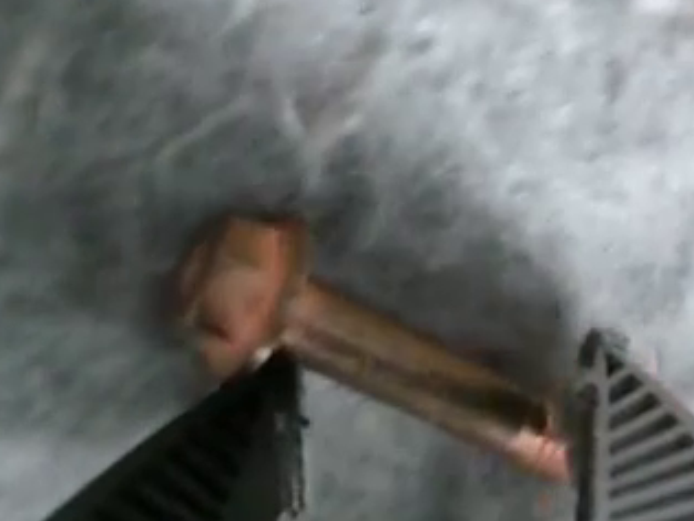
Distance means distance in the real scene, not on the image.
- I'm wondering how far pixel (486, 209) is from pixel (679, 502).
- 51 mm
- depth of pixel (486, 209)
- 138 mm
- what is distance of pixel (207, 220) to the camera
- 130 mm
- What is the Euclidean distance between pixel (567, 374) and pixel (80, 335)?
- 69 mm
